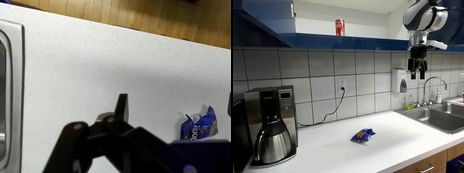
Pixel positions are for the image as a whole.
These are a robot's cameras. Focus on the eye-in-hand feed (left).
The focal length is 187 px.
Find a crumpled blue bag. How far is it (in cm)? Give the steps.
Position in the image: (200, 127)
Endpoints: (181, 130), (216, 118)
Apparent size = √((216 - 181)² + (130 - 118)²) = 37 px
Real size ≈ 10.8 cm
Distance = focal length · real size / apparent size = 187 · 10.8 / 37 = 54.6 cm
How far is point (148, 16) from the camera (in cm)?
134.3
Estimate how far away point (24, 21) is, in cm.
49.1
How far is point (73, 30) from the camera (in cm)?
50.7
